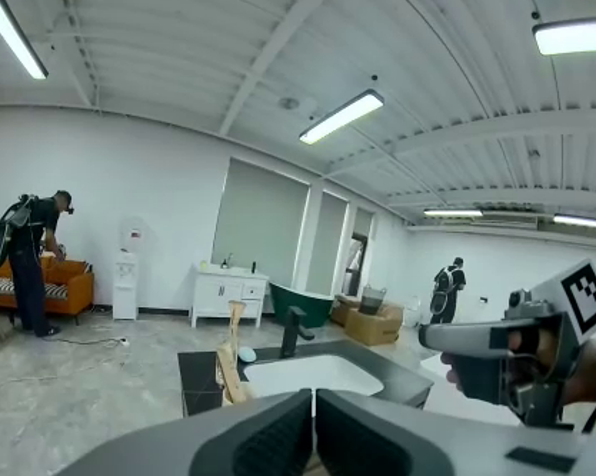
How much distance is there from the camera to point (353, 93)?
6.770ft

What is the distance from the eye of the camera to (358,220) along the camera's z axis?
15.648ft

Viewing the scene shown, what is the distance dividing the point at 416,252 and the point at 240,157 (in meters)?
4.594

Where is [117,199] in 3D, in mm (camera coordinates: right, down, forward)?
(-2397, -617, 2488)

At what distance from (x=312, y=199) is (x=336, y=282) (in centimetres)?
178.7

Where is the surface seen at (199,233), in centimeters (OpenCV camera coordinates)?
(-144.5, -9.6, 306.8)

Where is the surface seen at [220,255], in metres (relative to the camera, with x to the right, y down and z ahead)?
(-1.200, 0.243, 3.268)

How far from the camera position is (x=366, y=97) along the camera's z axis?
1.715 metres

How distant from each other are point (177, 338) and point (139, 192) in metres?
2.013

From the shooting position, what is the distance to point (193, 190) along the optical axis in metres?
3.038

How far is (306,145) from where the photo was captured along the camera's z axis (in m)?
3.427

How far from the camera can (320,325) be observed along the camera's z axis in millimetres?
3538

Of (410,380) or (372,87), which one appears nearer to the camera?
(410,380)

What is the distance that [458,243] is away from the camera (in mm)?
4285

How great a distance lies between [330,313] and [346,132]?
3211 mm

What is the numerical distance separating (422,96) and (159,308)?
160.85 inches

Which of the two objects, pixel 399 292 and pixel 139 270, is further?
pixel 399 292

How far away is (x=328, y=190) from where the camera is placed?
430.5 cm

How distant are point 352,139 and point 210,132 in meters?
2.023

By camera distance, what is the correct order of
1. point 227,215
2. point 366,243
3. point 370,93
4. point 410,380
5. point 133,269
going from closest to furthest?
point 410,380 → point 370,93 → point 133,269 → point 227,215 → point 366,243

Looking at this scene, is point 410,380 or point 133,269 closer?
point 410,380

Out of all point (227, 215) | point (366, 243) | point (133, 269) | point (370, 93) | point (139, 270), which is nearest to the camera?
point (370, 93)

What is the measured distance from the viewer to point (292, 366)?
672 millimetres
